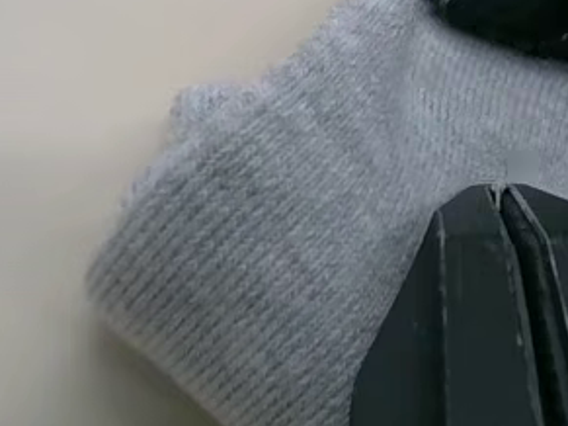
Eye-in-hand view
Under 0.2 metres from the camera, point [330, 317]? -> Yes
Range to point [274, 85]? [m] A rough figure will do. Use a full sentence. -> From the viewpoint of this photo, point [274, 85] is 0.09 metres away.
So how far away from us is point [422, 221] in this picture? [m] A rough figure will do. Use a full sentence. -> The distance between the lens and point [422, 221] is 0.10 metres.
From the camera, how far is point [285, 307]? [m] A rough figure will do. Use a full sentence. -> Point [285, 307] appears at a camera distance of 0.08 metres.
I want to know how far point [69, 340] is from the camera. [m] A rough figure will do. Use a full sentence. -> From the viewpoint of this photo, point [69, 340] is 0.09 metres away.
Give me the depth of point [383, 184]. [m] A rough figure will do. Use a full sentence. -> From the lens, point [383, 184] is about 0.10 metres away.
